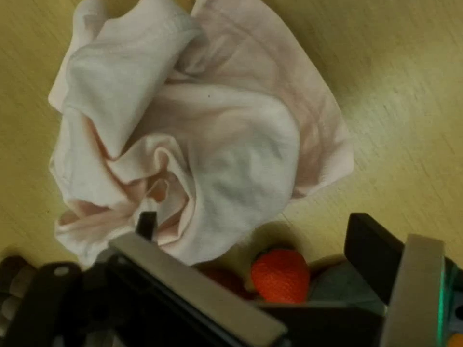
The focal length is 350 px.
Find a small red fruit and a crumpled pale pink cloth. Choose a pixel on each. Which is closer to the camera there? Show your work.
Small red fruit: at (281, 275), depth: about 27.9 cm
Crumpled pale pink cloth: at (233, 125), depth: about 21.2 cm
Depths: 21.2 < 27.9
Answer: crumpled pale pink cloth
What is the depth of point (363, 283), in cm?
29.0
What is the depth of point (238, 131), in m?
0.209
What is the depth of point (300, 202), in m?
0.281
